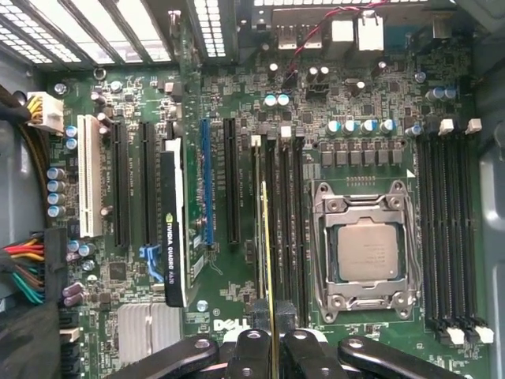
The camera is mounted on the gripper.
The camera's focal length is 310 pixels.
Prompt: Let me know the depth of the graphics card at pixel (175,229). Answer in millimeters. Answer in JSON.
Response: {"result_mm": 162}

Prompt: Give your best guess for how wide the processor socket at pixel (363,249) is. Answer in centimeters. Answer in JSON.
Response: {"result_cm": 4.4}

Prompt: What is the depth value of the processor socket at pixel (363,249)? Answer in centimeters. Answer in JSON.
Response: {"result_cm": 22.5}

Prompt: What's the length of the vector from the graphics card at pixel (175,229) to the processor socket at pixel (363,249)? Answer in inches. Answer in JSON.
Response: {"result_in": 5.4}

